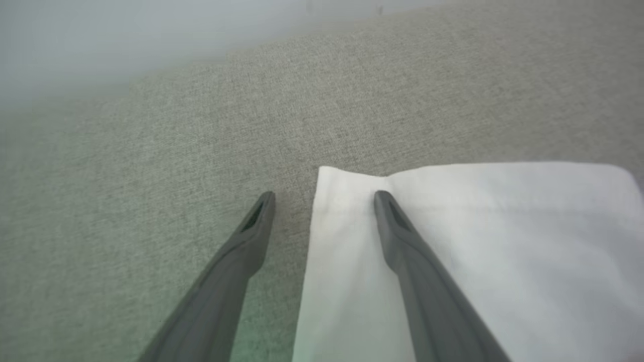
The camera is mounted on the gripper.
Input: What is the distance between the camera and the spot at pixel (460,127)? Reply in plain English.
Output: Close to 4.6 in.
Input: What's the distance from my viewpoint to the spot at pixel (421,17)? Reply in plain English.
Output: 6.0 in, roughly.
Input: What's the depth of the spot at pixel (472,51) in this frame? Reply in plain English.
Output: Approximately 5.5 in.
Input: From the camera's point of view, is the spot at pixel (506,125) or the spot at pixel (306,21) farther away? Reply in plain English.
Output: Farther: the spot at pixel (306,21)
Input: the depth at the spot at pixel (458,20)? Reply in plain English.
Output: That's 5.9 in.
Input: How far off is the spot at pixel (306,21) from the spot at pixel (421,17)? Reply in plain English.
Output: They're about 2.9 in apart.
